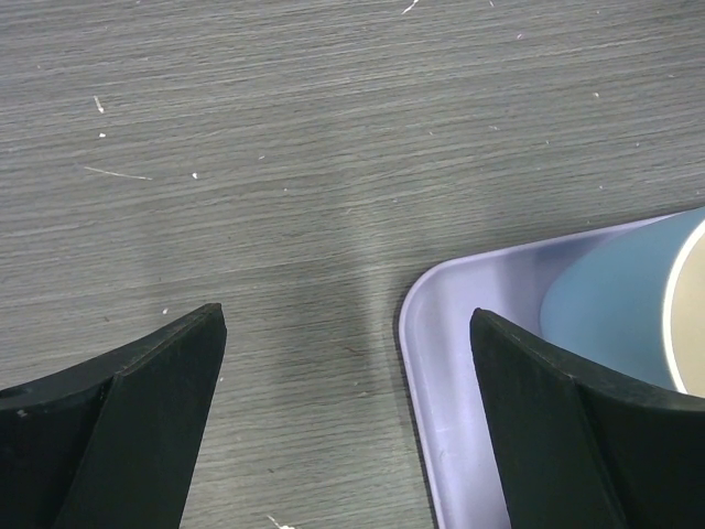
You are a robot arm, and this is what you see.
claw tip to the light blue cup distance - 0.092 m.
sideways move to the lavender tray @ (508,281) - 0.083 m right.
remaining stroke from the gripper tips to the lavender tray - 0.054 m.
